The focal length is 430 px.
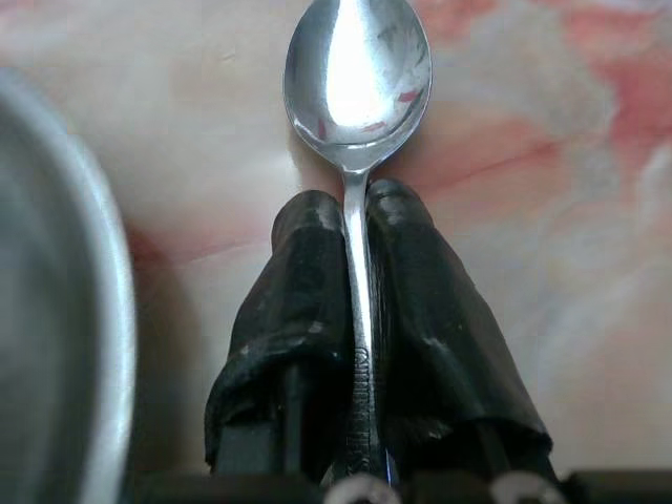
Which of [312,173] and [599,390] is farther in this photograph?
[312,173]

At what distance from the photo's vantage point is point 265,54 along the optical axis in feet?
0.45

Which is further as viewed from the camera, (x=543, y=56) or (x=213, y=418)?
(x=543, y=56)

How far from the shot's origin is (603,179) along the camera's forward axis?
0.383 ft

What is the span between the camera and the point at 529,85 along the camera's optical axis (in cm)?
13.4

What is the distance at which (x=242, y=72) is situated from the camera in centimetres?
13.3

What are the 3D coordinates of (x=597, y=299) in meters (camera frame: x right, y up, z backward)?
(0.062, -0.013, -0.099)

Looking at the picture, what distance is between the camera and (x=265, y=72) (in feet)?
0.43

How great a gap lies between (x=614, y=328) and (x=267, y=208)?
3.46 inches

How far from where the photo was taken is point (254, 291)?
69mm

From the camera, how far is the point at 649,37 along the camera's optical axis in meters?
0.15

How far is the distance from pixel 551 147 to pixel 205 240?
0.330 ft

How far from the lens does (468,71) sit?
0.13m

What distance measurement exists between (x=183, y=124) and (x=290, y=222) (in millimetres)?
58

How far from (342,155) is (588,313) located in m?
0.07

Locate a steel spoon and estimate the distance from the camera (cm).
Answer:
(358, 72), 11.3 cm

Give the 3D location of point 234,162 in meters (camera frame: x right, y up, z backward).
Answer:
(-0.028, 0.023, -0.118)
